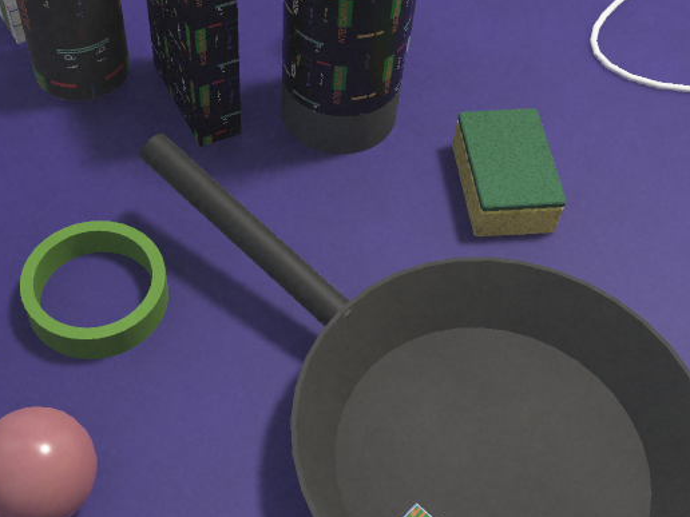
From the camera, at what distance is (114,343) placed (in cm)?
61.8

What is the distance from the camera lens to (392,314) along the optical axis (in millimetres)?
631

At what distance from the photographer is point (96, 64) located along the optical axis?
2.393ft

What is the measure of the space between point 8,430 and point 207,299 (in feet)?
0.567

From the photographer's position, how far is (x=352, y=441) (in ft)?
1.972

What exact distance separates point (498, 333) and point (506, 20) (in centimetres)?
31.1

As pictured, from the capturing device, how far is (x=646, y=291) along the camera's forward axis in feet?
2.248

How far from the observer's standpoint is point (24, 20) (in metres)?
0.703

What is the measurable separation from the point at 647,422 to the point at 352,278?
206 mm

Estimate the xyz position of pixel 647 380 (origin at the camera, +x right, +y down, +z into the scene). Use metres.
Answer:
(0.182, 0.073, 0.615)

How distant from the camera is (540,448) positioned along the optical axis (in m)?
0.607

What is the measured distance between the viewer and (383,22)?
2.121 feet

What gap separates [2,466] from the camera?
515mm

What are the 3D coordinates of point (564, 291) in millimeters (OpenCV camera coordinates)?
(137, 21, 635)

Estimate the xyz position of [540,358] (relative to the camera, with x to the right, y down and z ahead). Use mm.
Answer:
(124, 64, 644)
